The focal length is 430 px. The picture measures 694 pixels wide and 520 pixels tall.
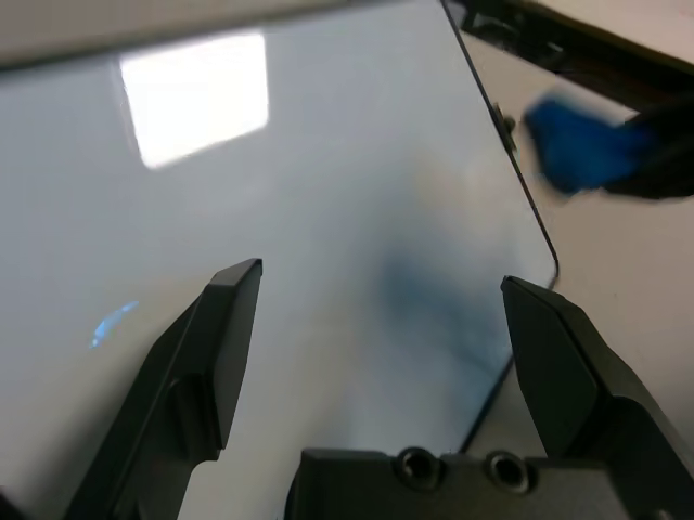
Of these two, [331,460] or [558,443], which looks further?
[558,443]

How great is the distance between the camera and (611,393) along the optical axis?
7.7 cm

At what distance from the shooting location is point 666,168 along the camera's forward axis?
6.51 inches

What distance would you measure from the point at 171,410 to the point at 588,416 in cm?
7.7

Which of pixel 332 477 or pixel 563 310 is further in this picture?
pixel 563 310

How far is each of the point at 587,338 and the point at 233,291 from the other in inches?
3.06

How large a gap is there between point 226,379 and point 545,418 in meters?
0.071

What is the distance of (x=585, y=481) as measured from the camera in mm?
59

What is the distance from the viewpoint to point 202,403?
8.2 centimetres

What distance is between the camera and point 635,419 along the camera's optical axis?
0.076 meters

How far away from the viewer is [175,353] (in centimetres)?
8.1

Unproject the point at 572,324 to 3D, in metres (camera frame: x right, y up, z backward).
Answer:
(0.049, -0.014, -0.093)

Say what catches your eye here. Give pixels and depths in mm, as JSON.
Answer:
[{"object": "eraser", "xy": [580, 152], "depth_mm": 156}]

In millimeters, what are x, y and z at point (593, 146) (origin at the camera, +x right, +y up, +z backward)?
(92, 43, -159)

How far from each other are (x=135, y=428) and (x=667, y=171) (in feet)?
0.643

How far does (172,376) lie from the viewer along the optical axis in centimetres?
7.6

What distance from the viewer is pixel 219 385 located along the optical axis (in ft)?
0.275
